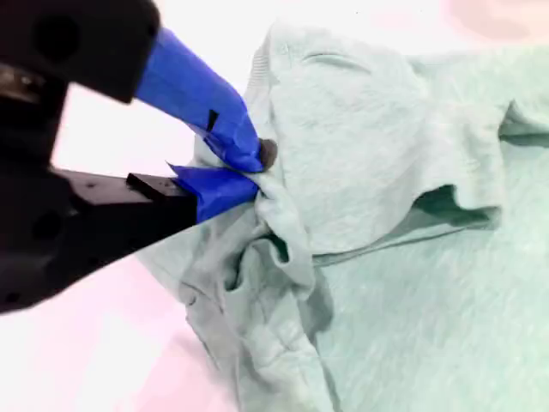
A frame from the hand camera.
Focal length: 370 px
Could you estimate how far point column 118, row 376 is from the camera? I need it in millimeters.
I'd say 173 mm.
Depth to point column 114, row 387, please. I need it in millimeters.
Estimated at 171 mm.
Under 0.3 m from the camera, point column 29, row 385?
Yes.
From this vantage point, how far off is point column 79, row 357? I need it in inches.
Point column 79, row 357 sits about 7.6 in away.
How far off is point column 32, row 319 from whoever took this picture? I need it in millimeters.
Around 233 mm.
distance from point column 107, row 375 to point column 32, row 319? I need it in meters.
Best guess: 0.094 m.
